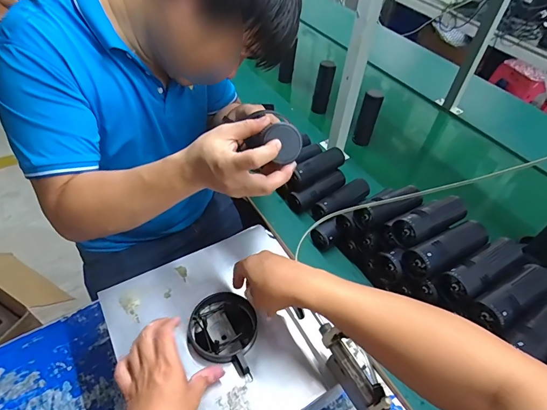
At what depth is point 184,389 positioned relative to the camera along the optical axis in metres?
0.416

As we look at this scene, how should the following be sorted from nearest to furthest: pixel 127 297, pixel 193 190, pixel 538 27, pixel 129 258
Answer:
pixel 193 190, pixel 127 297, pixel 129 258, pixel 538 27

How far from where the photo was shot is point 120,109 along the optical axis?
23.76 inches

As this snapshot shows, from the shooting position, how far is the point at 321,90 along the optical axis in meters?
1.155

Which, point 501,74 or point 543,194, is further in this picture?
point 501,74

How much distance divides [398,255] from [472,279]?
119 mm

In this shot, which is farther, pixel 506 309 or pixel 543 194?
pixel 543 194

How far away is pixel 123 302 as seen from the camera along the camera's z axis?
1.787ft

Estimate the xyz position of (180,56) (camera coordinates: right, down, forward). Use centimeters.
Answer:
(-15.4, -24.4, 57.2)

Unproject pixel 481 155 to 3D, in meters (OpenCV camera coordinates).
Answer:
(0.763, -0.183, 1.273)

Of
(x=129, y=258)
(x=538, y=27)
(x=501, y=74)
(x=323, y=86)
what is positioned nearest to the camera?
(x=129, y=258)

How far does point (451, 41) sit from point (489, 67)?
0.496 meters

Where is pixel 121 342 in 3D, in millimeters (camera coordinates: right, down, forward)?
(-220, 199, 502)

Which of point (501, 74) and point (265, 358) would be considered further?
point (501, 74)

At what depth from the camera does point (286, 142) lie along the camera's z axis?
0.453m

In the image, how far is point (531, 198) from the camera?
131.7 cm

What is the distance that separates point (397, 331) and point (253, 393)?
0.748 feet

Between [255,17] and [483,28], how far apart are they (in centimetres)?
94.3

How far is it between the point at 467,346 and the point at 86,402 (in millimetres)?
601

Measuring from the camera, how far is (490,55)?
72.18 inches

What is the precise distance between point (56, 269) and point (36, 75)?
69.71 inches

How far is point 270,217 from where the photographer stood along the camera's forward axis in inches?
36.50

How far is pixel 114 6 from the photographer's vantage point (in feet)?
1.825
